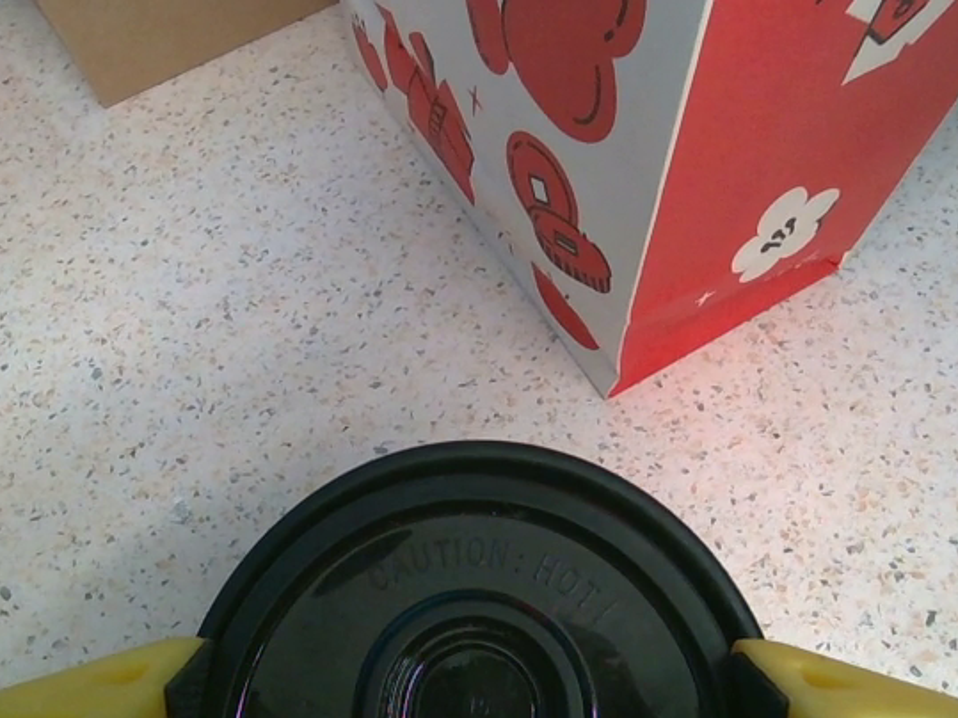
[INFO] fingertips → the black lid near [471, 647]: 0.5 cm
